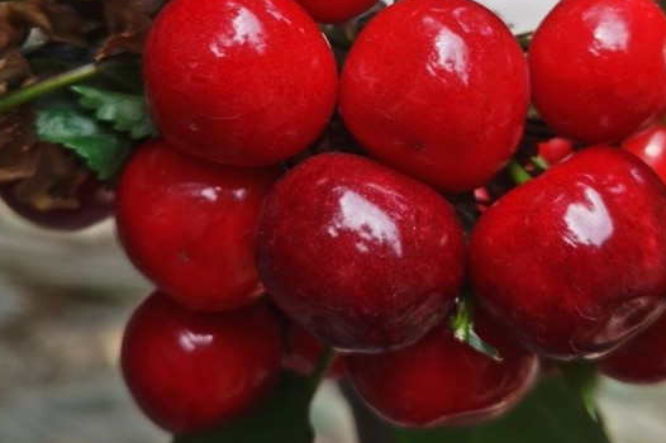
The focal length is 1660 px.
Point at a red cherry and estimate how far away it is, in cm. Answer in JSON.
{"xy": [360, 251], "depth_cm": 18.8}
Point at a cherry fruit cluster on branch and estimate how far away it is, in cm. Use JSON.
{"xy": [352, 96], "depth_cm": 19.6}
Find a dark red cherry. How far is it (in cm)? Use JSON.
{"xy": [579, 253], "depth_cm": 18.9}
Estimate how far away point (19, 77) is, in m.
0.21
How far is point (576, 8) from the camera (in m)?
0.21
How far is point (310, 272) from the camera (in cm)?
18.9
